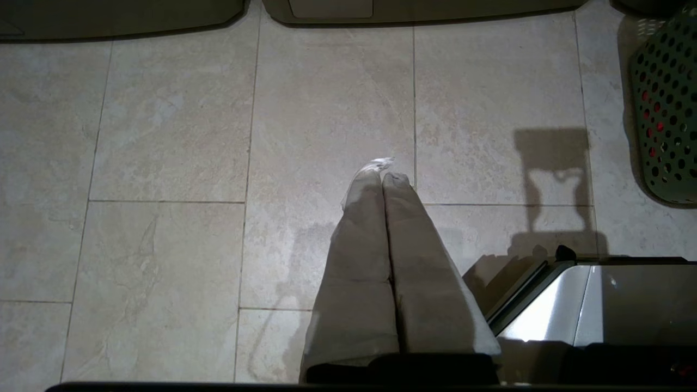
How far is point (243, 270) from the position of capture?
68.3 cm

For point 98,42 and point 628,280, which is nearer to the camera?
point 628,280

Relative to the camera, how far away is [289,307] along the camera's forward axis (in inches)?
26.23

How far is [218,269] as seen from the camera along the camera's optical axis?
68.6 cm

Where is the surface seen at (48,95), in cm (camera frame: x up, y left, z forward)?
(22.7, 66.1, 77.1)

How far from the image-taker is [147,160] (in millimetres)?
732

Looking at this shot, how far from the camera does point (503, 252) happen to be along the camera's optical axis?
66.1cm

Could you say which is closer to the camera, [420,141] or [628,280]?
[628,280]

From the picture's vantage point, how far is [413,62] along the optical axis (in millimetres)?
740

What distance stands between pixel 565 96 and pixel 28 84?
3.773ft

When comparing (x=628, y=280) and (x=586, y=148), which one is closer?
(x=628, y=280)

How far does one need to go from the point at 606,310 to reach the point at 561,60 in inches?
21.45

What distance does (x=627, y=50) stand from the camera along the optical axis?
0.716 metres

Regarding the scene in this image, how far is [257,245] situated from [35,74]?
2.105 ft

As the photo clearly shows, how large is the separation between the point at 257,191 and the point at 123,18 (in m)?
0.449

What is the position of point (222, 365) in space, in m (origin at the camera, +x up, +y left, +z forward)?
(-0.310, 0.236, 0.655)

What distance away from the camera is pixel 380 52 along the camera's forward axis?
74.7cm
